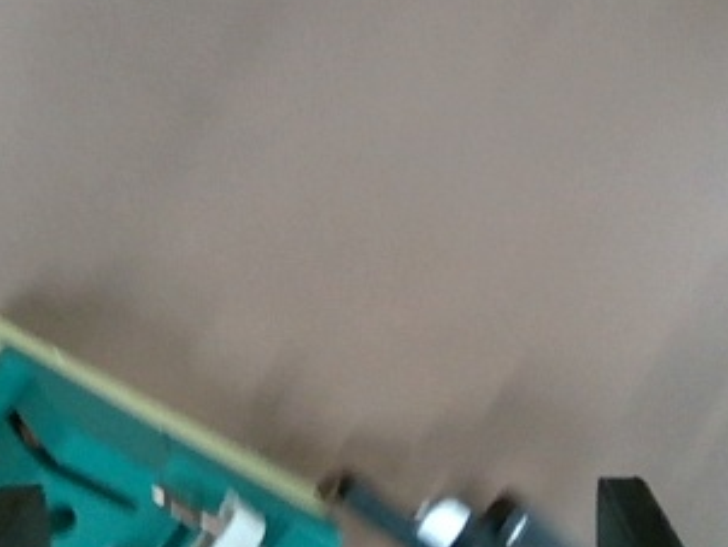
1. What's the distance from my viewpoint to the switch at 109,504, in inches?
Roughly 9.3 inches.
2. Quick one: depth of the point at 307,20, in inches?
Close to 10.2 inches.
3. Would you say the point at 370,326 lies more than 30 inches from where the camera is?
no
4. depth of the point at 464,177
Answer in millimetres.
Maybe 298 millimetres.
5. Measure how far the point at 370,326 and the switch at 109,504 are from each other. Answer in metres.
0.100 metres
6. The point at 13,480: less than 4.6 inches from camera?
no
